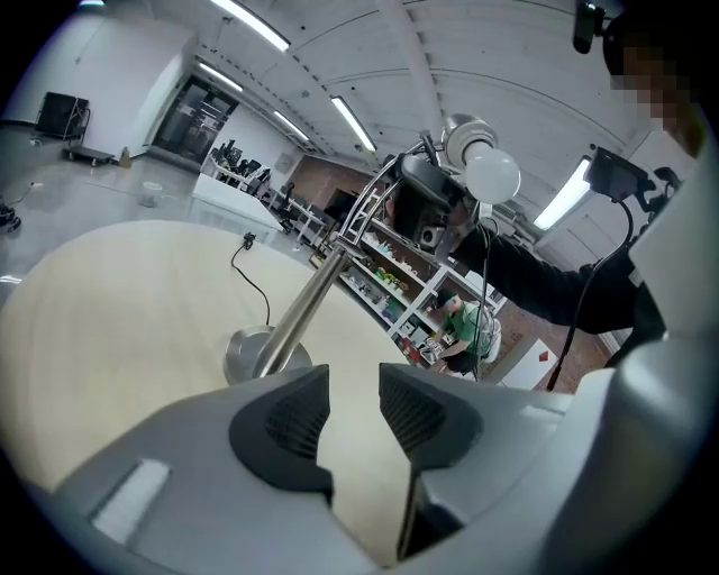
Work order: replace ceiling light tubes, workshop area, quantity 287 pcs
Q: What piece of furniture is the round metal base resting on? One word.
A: Table
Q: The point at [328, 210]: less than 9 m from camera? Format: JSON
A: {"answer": true}
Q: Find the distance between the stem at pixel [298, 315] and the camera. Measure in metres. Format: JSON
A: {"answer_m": 0.22}
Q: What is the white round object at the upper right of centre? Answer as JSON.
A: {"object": "light bulb"}
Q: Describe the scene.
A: A gripper with dark padded jaws reaches over a pale round table, where a metal lamp with a round white bulb stands. Someone in dark sleeves is close by on the right, and a person in green is near shelves full of items in the background. The large room has a shiny floor and long ceiling lights.
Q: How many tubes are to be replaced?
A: 287 pcs
